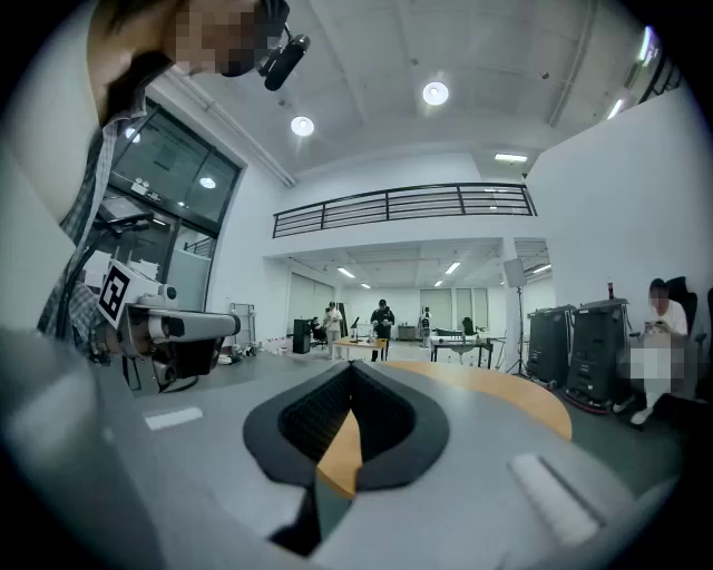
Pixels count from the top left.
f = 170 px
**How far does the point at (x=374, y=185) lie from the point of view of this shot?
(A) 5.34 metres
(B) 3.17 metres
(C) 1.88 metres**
(B)

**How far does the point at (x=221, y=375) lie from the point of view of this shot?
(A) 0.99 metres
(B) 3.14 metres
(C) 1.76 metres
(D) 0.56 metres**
(C)

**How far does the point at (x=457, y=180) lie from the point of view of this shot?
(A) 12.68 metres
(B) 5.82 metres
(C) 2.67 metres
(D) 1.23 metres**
(C)

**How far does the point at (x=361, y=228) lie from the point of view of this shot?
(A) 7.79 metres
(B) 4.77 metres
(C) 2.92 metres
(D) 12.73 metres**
(C)

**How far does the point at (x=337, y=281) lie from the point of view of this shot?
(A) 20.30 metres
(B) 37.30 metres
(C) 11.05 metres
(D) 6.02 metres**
(D)

